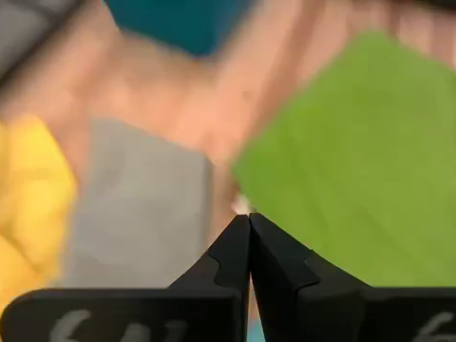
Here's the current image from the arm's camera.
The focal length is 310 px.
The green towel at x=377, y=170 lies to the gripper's right.
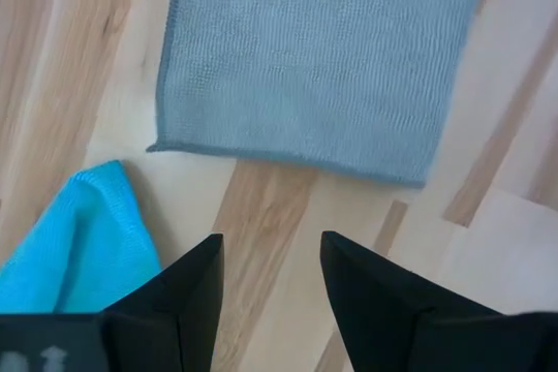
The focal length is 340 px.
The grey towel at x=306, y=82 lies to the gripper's right.
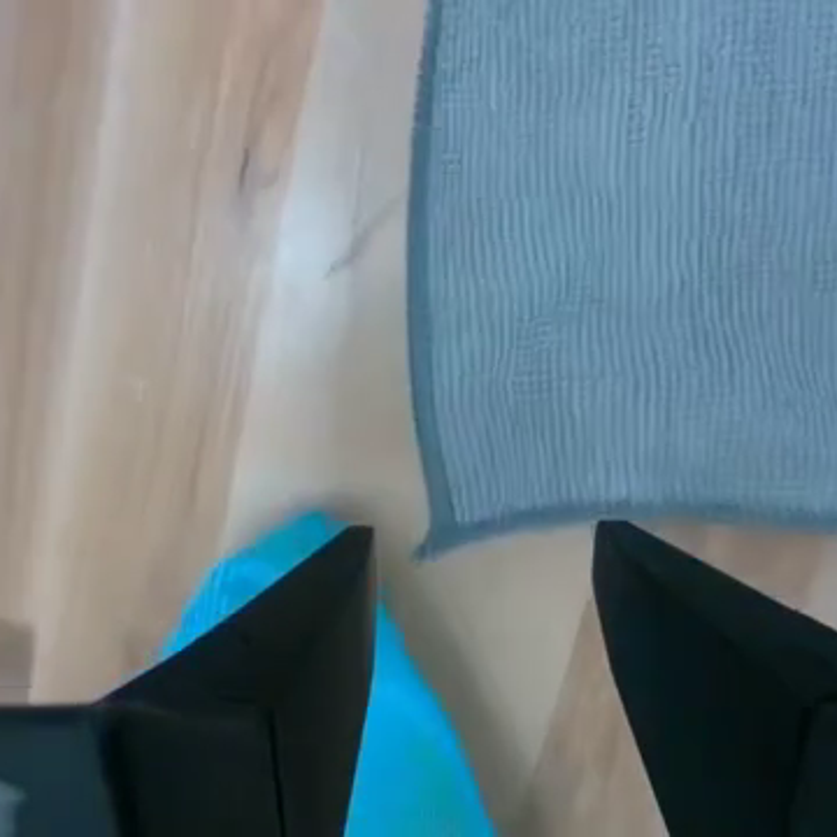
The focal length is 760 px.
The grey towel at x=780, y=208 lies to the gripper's right.
